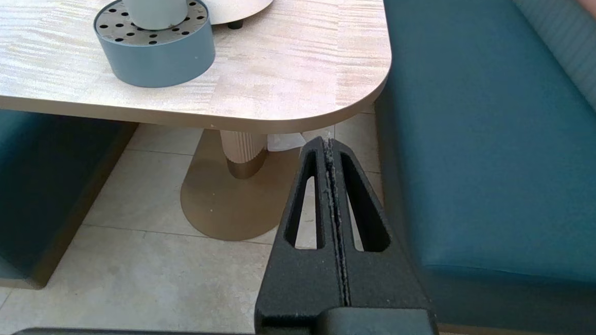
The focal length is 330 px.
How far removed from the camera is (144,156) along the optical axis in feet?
3.961

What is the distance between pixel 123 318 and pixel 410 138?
2.854 ft

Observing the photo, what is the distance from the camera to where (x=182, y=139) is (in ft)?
4.179

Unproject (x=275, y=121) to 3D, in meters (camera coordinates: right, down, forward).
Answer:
(-0.023, -0.046, 0.332)

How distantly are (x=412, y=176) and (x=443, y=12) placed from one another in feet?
2.451

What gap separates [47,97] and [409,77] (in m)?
0.802

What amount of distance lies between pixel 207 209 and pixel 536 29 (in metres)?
1.290

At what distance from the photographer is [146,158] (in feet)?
3.939

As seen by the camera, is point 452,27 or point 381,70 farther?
point 452,27

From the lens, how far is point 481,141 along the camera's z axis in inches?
29.02

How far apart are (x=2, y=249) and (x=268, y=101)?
0.789 m

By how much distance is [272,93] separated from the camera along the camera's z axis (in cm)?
35.5

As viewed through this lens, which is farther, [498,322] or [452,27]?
[452,27]

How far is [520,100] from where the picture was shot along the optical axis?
0.833 m

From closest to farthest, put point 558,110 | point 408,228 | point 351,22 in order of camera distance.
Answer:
point 351,22
point 408,228
point 558,110

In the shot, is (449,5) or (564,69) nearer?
(564,69)

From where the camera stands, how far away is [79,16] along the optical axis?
1.480 ft

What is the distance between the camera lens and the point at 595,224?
0.615 m

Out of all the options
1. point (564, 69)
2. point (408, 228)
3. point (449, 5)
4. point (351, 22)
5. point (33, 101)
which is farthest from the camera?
point (449, 5)

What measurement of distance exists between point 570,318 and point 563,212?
229 mm

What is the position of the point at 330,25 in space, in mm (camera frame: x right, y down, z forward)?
(44, -195, 450)

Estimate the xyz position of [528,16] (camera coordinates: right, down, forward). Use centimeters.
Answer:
(83.3, -54.7, 117.4)

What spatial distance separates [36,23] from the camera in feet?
1.438
